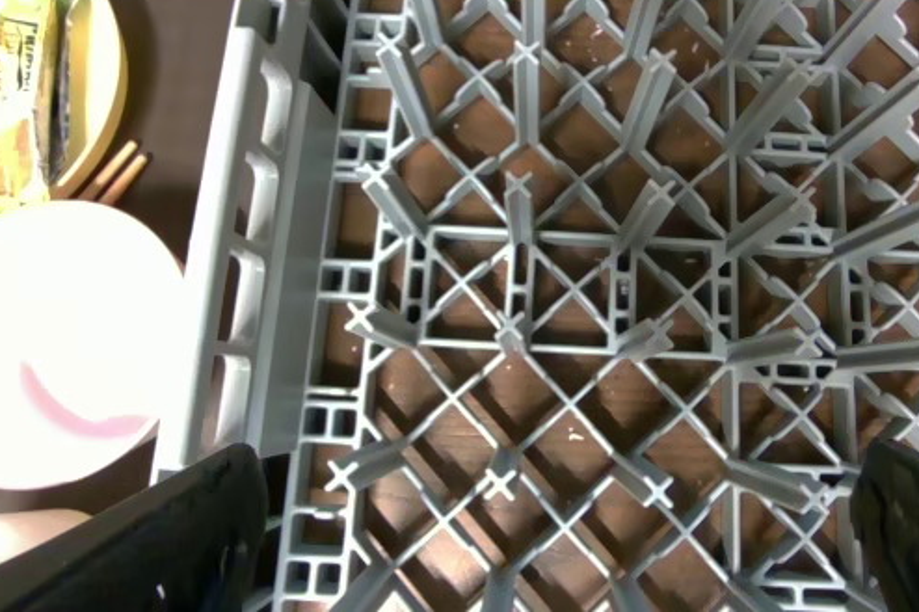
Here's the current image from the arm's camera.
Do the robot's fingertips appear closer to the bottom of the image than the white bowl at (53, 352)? yes
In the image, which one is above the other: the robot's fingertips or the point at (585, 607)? the robot's fingertips
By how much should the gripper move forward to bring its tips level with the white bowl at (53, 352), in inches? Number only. 6.7
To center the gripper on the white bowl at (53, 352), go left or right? left
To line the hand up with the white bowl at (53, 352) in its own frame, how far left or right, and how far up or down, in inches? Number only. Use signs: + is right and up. [-9.4, -3.2]
